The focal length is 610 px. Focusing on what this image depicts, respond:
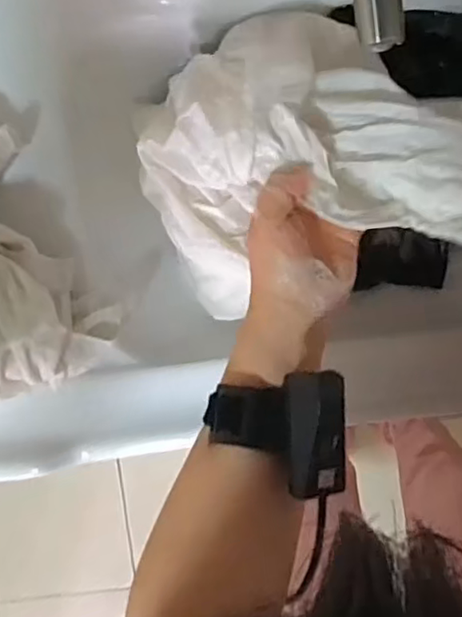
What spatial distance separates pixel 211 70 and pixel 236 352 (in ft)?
0.654

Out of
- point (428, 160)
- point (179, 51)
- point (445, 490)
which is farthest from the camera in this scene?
point (445, 490)

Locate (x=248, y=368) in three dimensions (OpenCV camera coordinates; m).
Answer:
(0.012, 0.038, 0.400)

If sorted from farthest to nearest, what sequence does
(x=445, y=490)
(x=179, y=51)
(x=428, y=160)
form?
1. (x=445, y=490)
2. (x=179, y=51)
3. (x=428, y=160)

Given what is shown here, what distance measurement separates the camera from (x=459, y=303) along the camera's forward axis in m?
0.545

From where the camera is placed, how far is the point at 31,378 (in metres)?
0.488

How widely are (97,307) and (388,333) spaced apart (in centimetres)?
26.0

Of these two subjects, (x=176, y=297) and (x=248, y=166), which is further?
(x=176, y=297)

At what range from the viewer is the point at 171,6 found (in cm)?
49.6

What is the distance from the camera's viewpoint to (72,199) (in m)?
0.514

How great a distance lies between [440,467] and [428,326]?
1.191ft

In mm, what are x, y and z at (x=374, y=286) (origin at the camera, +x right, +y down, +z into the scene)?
(135, -21, 560)

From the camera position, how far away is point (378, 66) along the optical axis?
485 mm

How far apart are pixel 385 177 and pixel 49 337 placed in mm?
269

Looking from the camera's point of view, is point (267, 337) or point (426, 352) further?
point (426, 352)

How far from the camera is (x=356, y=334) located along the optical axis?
56.3cm

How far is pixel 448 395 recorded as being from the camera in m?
0.552

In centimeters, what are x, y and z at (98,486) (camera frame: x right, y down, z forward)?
(-29.4, 39.9, 148.7)

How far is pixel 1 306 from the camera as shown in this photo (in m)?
0.456

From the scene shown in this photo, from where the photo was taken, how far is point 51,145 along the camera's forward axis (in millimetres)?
497

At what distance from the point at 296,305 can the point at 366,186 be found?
4.11 inches

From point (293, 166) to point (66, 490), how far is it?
1.233m

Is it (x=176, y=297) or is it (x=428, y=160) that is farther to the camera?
(x=176, y=297)
